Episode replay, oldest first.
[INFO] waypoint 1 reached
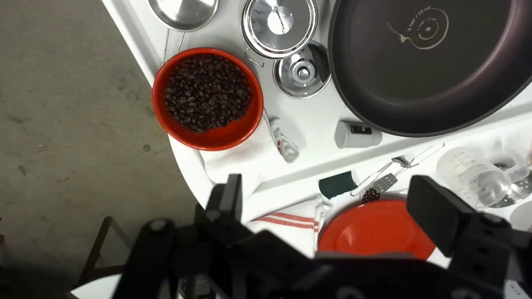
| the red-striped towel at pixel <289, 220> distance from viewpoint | 614 mm |
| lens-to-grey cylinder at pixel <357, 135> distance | 498 mm |
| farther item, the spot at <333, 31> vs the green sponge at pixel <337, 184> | The green sponge at pixel <337, 184> |
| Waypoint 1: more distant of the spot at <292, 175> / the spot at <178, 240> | The spot at <292, 175> |
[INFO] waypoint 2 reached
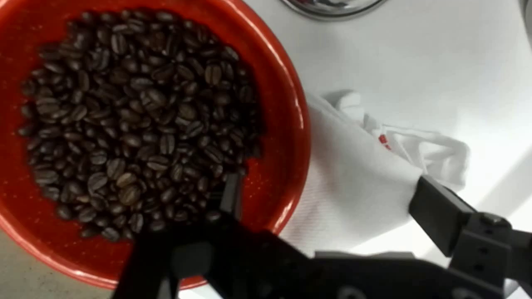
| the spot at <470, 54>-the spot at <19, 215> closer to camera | The spot at <19, 215> |
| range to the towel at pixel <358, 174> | 151 mm |
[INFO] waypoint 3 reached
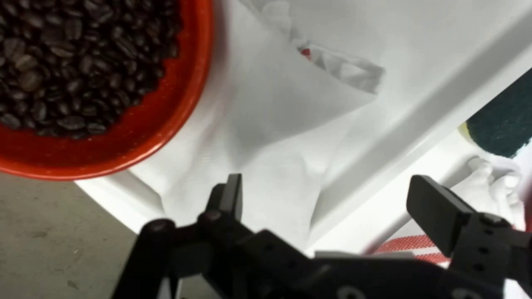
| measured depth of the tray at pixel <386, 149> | 214 mm |
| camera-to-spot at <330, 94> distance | 146 mm |
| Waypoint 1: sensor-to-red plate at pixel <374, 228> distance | 642 mm |
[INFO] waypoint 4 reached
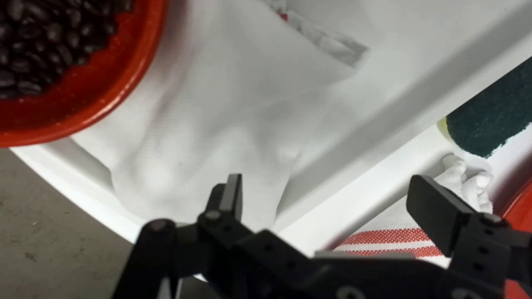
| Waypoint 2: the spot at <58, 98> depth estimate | 160 mm |
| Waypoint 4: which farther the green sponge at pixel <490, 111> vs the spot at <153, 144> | The green sponge at pixel <490, 111> |
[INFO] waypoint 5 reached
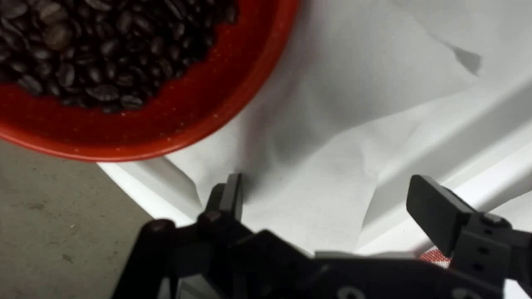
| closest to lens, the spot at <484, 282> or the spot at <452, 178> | The spot at <484, 282> |
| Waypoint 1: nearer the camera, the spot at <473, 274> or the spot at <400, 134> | The spot at <473, 274> |
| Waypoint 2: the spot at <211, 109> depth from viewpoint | 173 mm |
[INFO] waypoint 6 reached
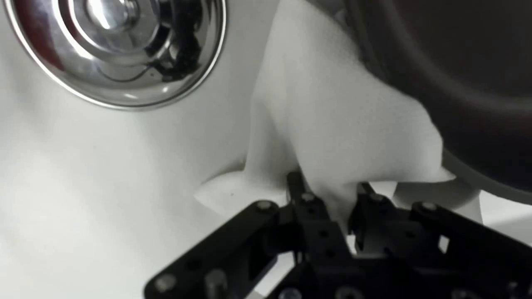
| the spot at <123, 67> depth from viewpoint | 145 mm |
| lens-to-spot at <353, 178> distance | 138 mm |
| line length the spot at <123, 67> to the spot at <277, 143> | 83 mm |
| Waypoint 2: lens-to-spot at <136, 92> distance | 165 mm |
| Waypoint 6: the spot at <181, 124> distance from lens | 165 mm |
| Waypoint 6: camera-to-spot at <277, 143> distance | 158 mm |
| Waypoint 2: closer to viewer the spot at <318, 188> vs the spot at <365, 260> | The spot at <365, 260> |
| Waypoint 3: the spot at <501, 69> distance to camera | 188 mm |
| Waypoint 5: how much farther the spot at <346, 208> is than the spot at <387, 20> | 78 mm |
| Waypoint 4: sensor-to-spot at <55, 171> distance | 184 mm |
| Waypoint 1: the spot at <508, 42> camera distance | 451 mm |
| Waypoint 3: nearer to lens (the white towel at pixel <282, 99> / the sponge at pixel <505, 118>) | The white towel |
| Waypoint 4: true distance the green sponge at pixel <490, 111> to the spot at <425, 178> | 86 mm |
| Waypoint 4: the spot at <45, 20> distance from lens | 146 mm |
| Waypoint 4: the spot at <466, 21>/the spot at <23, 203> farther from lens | The spot at <23, 203> |
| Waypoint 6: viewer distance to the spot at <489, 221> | 236 mm |
